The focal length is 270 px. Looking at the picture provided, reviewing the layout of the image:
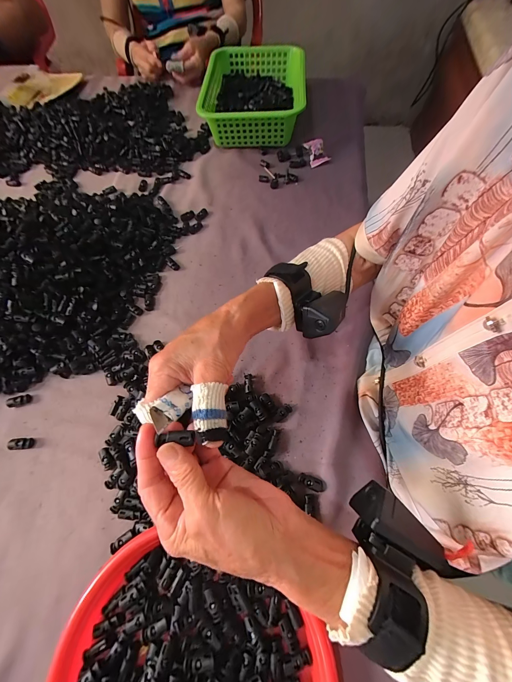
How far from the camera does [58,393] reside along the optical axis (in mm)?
381

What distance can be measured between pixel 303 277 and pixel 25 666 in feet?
1.59

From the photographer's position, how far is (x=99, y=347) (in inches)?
15.32

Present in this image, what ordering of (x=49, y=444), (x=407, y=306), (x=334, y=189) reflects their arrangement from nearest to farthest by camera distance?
(x=407, y=306)
(x=49, y=444)
(x=334, y=189)

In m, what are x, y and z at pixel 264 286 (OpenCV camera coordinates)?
(0.008, -0.053, 0.261)

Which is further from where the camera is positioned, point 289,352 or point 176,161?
point 176,161

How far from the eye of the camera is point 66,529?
31.3 cm

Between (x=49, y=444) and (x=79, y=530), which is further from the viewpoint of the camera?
(x=49, y=444)

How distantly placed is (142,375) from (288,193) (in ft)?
1.48

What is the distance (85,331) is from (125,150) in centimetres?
44.4

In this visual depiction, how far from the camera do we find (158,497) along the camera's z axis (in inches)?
7.20

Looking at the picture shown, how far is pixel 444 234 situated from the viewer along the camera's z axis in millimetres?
242

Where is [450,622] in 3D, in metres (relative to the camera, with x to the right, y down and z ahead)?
(0.128, 0.185, 0.175)

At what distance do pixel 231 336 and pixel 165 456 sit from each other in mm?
100

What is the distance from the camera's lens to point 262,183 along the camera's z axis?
1.810 ft

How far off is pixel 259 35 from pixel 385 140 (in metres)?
0.91

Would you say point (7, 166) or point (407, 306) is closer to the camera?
point (407, 306)

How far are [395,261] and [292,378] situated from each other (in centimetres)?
19.4

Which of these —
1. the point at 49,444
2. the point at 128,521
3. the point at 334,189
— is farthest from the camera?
the point at 334,189

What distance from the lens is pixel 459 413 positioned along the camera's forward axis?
0.752 ft

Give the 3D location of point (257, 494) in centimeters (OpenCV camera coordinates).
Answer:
(0.1, 11.3, 19.7)

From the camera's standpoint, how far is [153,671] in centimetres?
24.5

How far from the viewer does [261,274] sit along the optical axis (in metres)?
0.46
